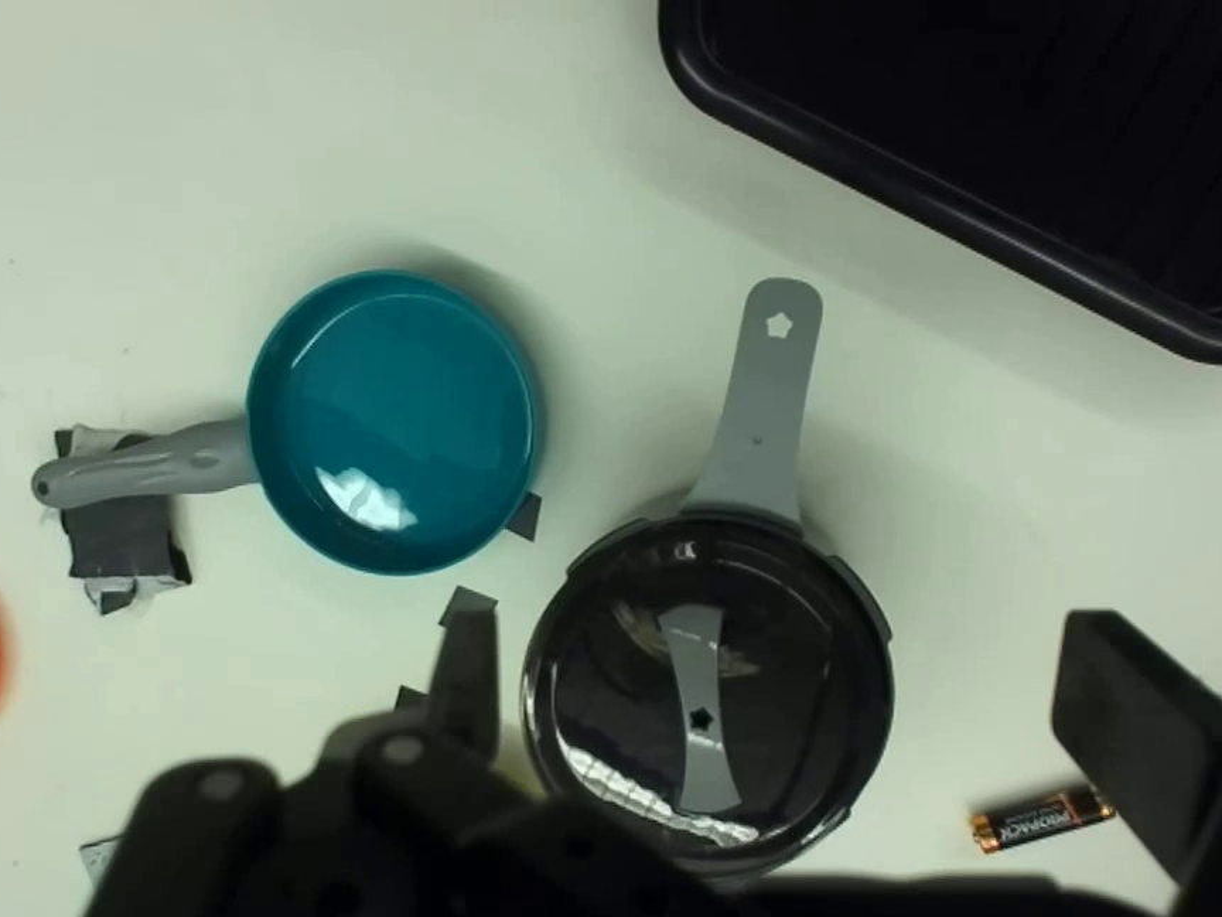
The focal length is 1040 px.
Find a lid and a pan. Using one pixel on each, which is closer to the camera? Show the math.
Lid: at (702, 694), depth ≈ 30.5 cm
Pan: at (395, 422), depth ≈ 40.8 cm
Comparison: 30.5 < 40.8
Answer: lid
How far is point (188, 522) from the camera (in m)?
0.436
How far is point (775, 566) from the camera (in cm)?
30.8
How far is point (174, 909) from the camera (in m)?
0.091
